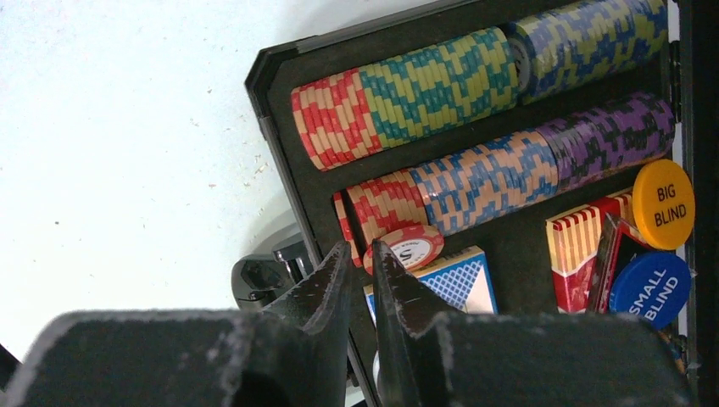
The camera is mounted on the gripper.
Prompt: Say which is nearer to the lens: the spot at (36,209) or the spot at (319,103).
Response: The spot at (319,103)

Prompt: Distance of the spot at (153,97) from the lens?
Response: 19.8 centimeters

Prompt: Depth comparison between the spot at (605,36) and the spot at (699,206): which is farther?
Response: The spot at (699,206)

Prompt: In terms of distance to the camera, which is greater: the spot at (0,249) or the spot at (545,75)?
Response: The spot at (0,249)

